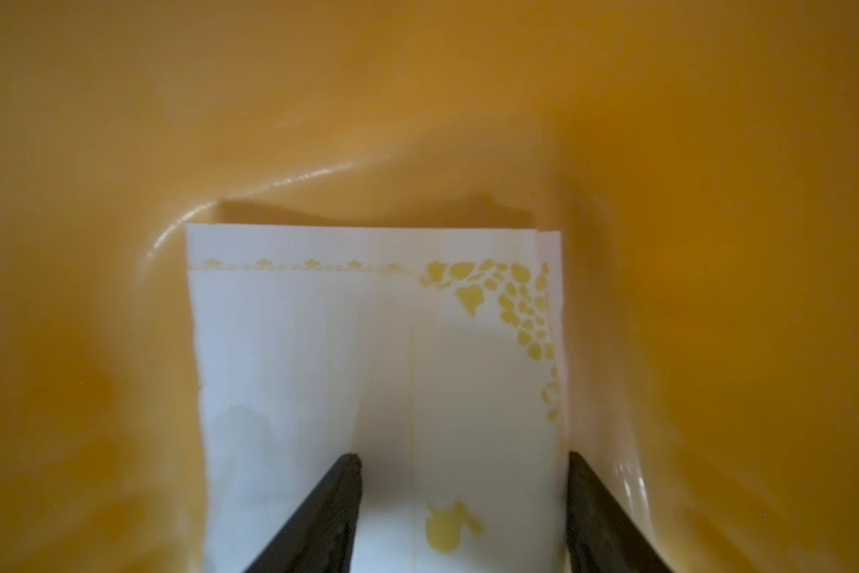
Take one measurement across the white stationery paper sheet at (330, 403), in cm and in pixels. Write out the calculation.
Real span ≈ 10.2 cm
Endpoints: (200, 403), (563, 403)
Span in the image = 563 − 200 = 363 px
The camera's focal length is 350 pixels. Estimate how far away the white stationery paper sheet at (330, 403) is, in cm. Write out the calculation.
Distance = focal length × real span ÷ span in the image = 350 × 10.2 ÷ 363 = 9.8 cm
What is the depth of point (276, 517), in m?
0.099
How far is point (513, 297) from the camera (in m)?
0.092
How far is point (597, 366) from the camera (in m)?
0.091
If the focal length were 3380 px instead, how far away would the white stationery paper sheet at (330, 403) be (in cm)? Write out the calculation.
Distance = focal length × real span ÷ span in the image = 3380 × 10.2 ÷ 363 = 95.0 cm
